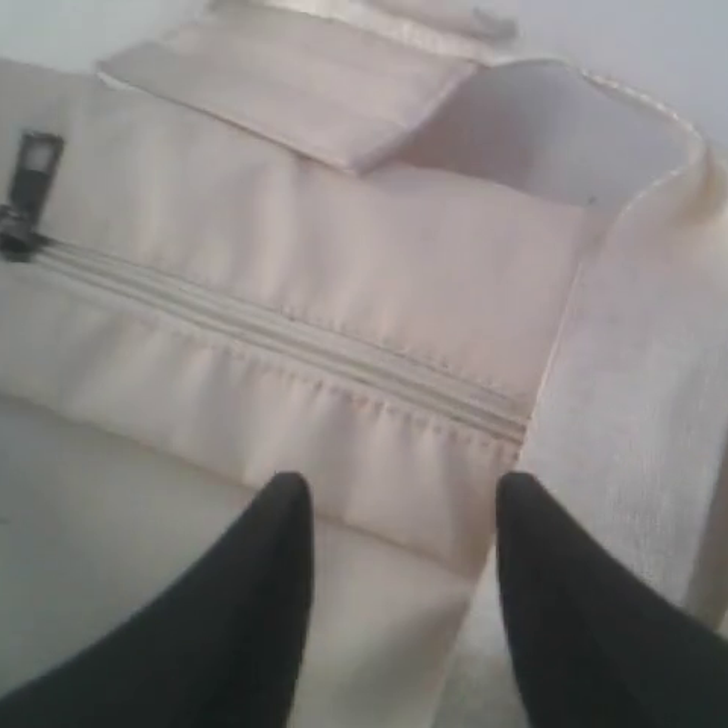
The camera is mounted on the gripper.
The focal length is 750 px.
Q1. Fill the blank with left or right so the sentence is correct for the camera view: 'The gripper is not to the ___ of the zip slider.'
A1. left

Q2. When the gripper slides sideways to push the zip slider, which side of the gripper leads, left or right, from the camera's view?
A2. left

